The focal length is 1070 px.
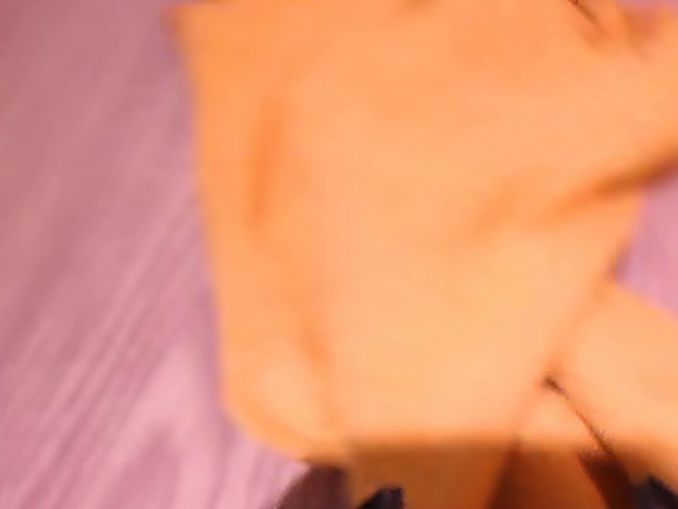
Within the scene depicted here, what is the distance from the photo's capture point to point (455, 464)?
0.179m

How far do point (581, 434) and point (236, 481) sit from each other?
0.063 meters

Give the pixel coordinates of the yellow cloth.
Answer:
(417, 198)

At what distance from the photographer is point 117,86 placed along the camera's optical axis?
25.4 cm

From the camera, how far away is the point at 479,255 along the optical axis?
7.84 inches

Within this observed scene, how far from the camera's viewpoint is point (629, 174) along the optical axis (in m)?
0.197

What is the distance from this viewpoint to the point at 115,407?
216 millimetres

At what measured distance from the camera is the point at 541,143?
205mm

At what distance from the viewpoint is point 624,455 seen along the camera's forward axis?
0.561 ft

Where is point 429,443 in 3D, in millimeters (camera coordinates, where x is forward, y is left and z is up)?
(182, -15, -32)

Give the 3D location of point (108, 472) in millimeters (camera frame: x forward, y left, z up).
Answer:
(211, 43, -41)

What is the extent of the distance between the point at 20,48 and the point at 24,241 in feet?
0.180

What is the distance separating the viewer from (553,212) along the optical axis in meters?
0.198
